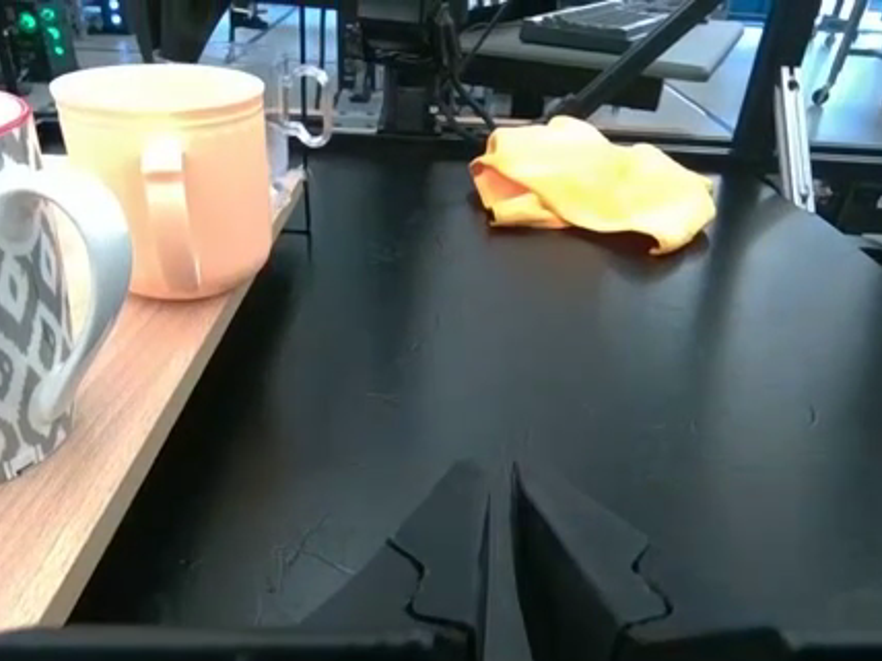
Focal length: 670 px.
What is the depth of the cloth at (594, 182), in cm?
55.6
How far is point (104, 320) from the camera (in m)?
0.174
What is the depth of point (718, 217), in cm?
59.4
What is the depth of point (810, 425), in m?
0.337
